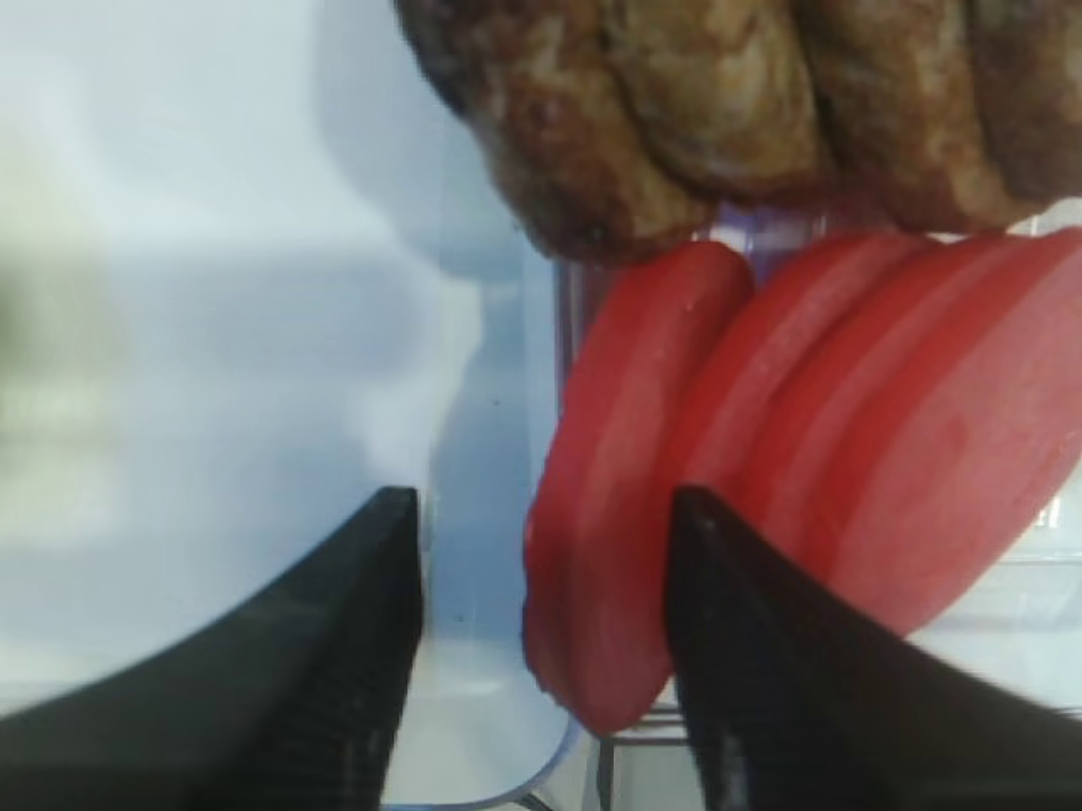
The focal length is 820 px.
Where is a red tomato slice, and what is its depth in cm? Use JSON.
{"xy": [595, 637], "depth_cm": 11.9}
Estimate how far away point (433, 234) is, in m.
0.17
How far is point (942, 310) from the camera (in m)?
0.12
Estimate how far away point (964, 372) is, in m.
0.12
